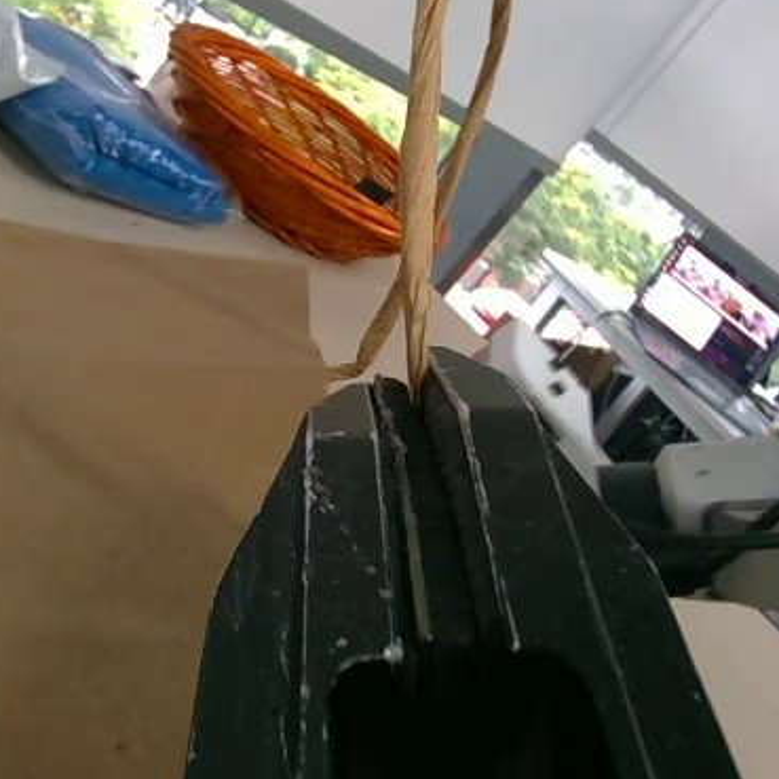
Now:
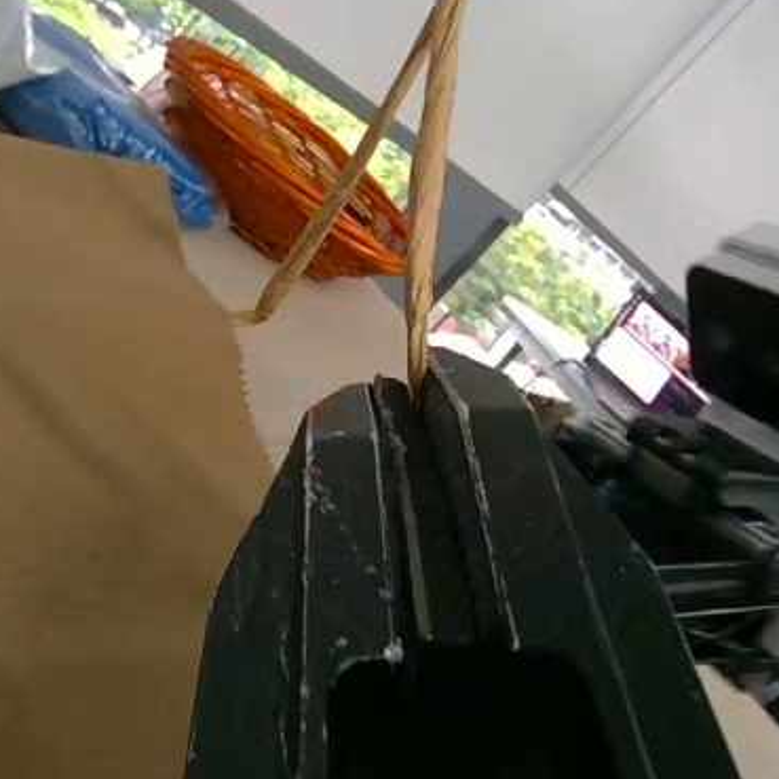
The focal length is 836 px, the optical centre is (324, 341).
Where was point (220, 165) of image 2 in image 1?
[231, 155]
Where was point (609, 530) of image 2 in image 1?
on the gripper
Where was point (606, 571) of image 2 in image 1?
on the gripper
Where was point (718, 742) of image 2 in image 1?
on the gripper
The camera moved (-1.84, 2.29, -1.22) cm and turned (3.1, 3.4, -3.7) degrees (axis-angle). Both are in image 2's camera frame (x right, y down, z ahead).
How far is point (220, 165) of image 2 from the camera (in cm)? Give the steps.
In image 1: (231, 155)
Lens distortion: small
Corrected for the turn = (231, 155) rotated by (-3.1, -3.4, 3.7) degrees = (192, 193)
Shift in x = 192 - 220 = -28 px
Pixels from centre = 192 - 324 = -132 px
Depth = (focal length * move right - pixels from centre * move ahead) / shift = (836 * (-1.84) - (-132) * (-1.22)) / (-28) = (-1538.24 - 161.04) / (-28) = -1699.28 / (-28) = 60.7 cm
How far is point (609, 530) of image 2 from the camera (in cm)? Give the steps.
In image 1: it moves with the camera, so can't triangulate
Depth ≈ 6.4 cm
